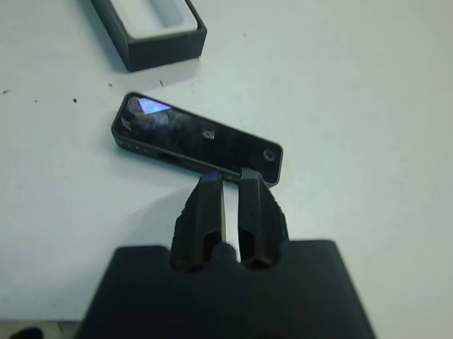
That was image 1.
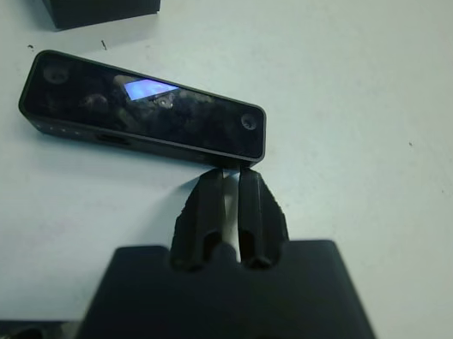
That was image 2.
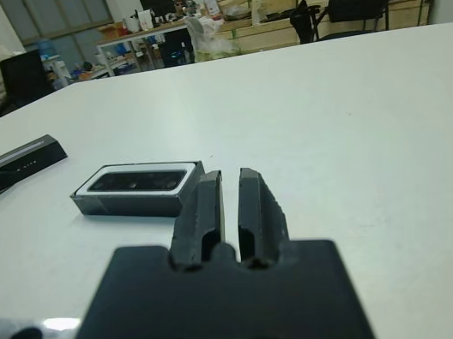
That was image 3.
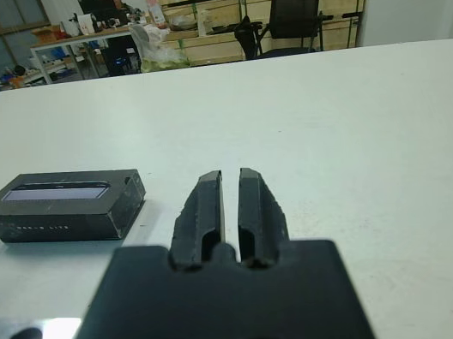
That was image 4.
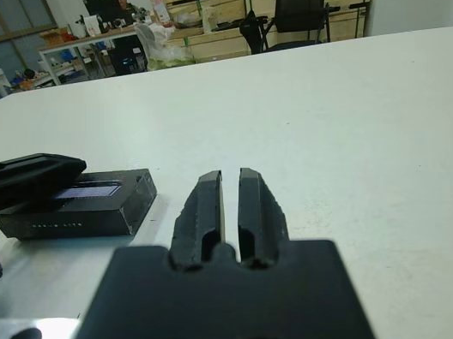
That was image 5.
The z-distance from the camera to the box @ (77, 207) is 18.4 centimeters.
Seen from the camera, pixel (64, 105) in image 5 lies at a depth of 56.9 centimeters.
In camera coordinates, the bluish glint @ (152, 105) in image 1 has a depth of 13.3 centimeters.
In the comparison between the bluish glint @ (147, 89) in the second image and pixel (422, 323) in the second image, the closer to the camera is the bluish glint @ (147, 89) in the second image.
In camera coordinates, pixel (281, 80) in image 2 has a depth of 14.8 centimeters.
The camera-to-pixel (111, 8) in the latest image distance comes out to 325.1 centimeters.
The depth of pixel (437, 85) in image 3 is 28.6 centimeters.
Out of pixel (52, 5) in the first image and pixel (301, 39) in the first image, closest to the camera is pixel (52, 5) in the first image.
